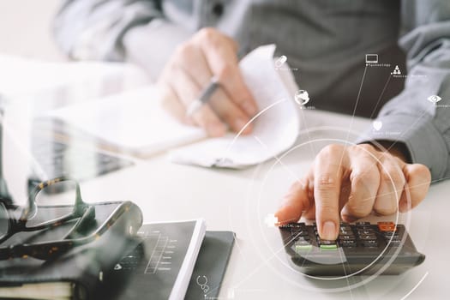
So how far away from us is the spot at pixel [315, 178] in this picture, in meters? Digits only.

0.631

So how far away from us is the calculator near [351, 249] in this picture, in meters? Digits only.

0.601

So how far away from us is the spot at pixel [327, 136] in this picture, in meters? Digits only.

0.658

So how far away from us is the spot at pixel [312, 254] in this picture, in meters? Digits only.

0.601

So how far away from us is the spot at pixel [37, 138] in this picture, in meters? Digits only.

0.868

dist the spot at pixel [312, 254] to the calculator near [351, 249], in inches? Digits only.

1.4

